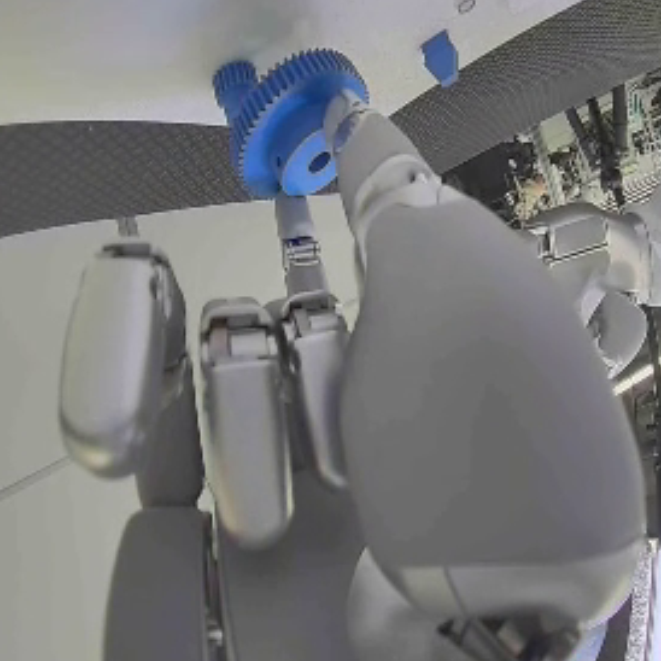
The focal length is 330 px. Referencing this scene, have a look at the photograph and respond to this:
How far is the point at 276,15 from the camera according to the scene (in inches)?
4.67

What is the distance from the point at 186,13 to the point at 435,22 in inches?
5.51

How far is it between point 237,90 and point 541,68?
0.312 meters

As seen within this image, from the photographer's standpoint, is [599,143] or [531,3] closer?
[531,3]

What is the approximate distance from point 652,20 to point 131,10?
439 mm

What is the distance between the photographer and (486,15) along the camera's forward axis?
0.490ft

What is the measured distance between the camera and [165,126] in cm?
17.6

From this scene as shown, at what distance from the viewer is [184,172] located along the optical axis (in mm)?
250

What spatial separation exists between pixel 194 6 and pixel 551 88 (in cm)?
42.0

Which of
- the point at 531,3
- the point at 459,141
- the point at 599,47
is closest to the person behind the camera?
the point at 531,3

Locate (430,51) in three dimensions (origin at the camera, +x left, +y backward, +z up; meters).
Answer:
(-0.059, -0.164, 0.138)

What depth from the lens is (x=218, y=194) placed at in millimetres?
322

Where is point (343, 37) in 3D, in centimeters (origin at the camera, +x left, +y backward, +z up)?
(-0.3, -14.7, 12.6)

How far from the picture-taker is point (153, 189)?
255 millimetres

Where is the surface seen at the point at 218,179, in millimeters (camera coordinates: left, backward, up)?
(109, -288, 110)

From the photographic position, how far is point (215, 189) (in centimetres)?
30.6

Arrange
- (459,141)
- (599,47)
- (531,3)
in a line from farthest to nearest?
(459,141) > (599,47) > (531,3)

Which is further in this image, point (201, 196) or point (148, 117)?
point (201, 196)

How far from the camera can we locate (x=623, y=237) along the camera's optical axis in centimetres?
15.5

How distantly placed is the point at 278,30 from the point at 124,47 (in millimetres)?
71

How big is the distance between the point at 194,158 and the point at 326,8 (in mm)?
151

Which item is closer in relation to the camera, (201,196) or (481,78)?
(481,78)

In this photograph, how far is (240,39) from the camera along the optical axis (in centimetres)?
12.6
